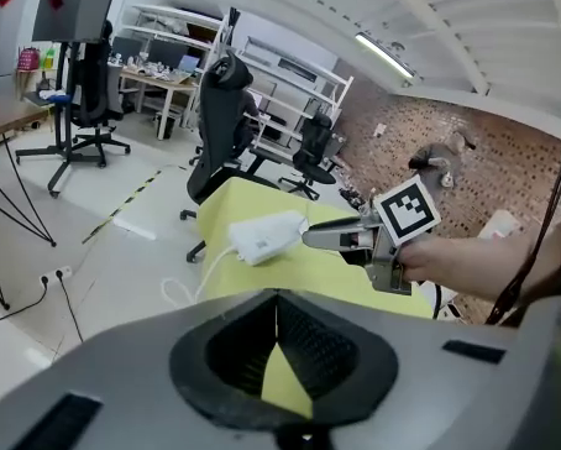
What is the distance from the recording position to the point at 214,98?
666 millimetres

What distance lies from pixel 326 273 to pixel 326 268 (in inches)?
0.60

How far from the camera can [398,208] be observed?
202 mm

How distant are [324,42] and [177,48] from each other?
2595mm

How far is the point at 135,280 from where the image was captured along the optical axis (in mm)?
828

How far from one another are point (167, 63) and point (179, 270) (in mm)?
2952

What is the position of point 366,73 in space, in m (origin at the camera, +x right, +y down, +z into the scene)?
(1.793, -3.008, 2.870)

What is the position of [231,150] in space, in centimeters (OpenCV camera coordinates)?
(-32.7, -49.7, 115.6)

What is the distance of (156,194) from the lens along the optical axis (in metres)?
1.33

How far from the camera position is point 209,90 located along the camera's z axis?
0.61 m

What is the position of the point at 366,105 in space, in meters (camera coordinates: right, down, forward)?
(2.330, -3.105, 4.114)

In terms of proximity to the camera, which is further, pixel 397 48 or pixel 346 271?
pixel 397 48

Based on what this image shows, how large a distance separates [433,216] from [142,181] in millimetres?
1834

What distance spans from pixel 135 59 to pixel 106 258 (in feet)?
8.98

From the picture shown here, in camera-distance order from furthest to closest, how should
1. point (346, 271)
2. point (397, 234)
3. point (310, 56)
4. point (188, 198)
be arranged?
point (310, 56), point (188, 198), point (346, 271), point (397, 234)

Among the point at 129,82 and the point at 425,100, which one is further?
the point at 425,100

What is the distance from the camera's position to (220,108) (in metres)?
0.75

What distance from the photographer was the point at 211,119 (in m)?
0.70

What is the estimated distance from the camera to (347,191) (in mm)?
3674

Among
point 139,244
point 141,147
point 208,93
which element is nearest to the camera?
point 208,93

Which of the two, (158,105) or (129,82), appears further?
(158,105)

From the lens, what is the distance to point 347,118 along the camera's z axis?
4.83 m

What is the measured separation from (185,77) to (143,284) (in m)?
2.54
